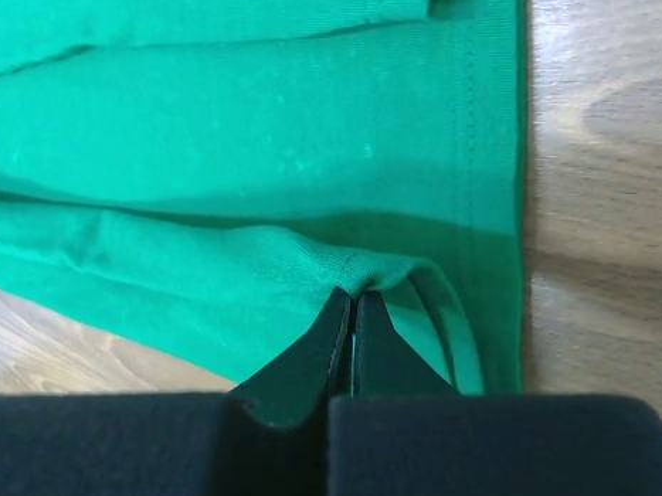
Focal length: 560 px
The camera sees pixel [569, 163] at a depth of 13.9cm.
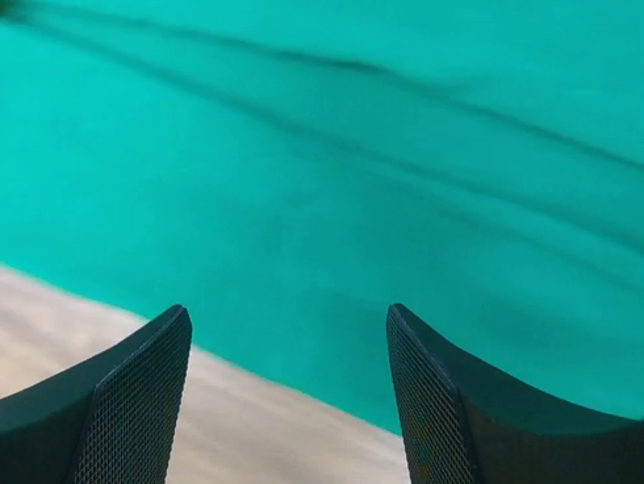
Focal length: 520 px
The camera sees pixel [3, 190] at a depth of 26.1cm.
